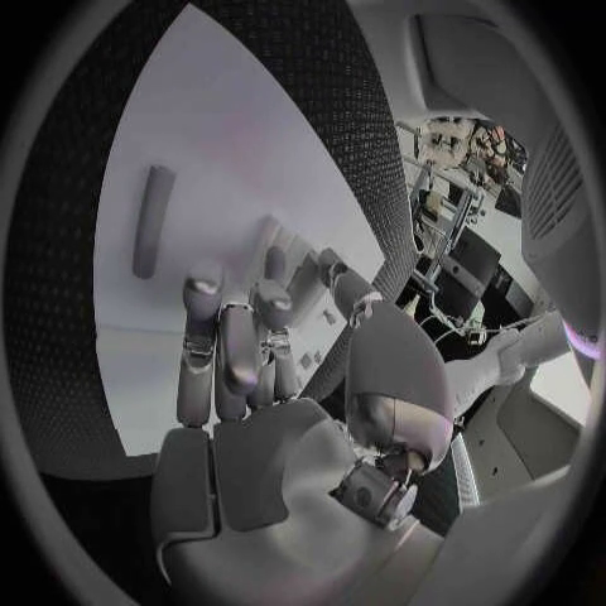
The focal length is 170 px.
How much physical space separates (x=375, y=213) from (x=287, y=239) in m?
0.152

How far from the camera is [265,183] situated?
11.0cm

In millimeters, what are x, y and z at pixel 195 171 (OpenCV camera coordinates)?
(-62, -63, 78)

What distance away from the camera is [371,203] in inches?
7.86

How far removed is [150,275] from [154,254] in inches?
0.52

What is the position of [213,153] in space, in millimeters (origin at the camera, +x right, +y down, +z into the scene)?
(-51, -72, 79)

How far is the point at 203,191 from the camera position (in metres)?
0.088

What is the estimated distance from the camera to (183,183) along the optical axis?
0.077m

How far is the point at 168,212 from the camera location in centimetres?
8.0

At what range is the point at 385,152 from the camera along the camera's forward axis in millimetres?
163

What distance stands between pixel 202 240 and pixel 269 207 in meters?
0.054

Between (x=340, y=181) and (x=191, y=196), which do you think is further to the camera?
(x=340, y=181)

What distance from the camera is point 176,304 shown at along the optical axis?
11.1cm

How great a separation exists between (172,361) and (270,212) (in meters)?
0.137

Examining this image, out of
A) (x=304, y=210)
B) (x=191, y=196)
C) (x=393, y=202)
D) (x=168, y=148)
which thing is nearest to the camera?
(x=168, y=148)

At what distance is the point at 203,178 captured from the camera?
8.3cm

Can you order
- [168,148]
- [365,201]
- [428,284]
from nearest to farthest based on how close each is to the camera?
[168,148]
[365,201]
[428,284]

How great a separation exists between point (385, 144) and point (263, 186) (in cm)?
16.4

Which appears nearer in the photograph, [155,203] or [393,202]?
[155,203]

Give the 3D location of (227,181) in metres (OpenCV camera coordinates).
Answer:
(-0.046, -0.063, 0.093)

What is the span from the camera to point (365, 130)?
0.130 metres

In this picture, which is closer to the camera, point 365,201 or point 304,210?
point 304,210

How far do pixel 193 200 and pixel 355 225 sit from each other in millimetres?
178
